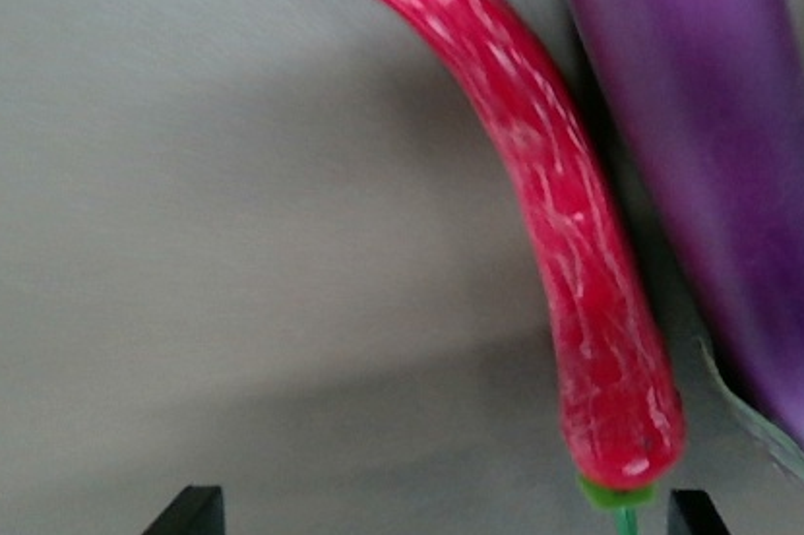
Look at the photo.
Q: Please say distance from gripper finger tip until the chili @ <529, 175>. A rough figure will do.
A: 7cm
